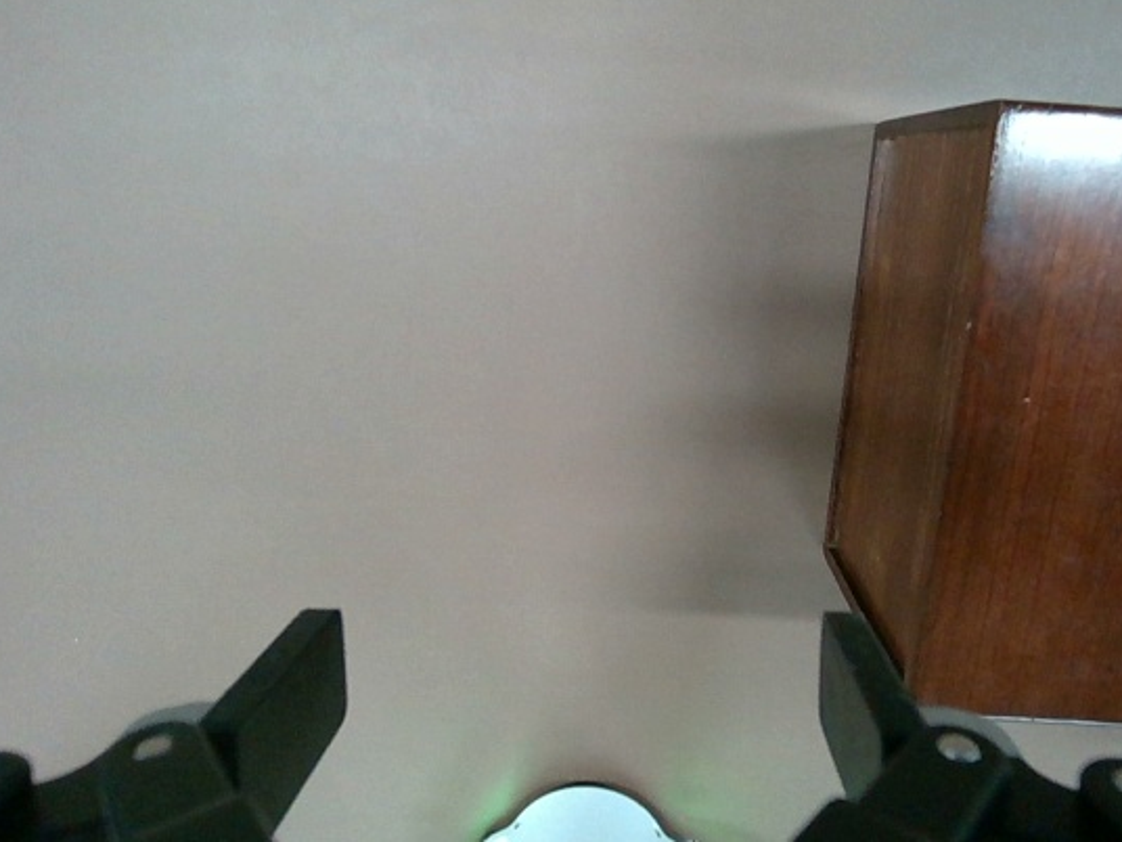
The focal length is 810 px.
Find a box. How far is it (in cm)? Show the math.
Position in the image: (1087, 445)
Edges: (1054, 715), (1096, 110)
Apparent size = √((1096 - 1054)² + (715 - 110)²) = 606 px
Actual size ≈ 34.0 cm
Depth = focal length × actual size / apparent size = 810 × 34.0 / 606 = 45.4 cm
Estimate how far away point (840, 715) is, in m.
0.14
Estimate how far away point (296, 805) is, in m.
0.72
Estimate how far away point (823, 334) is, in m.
0.64
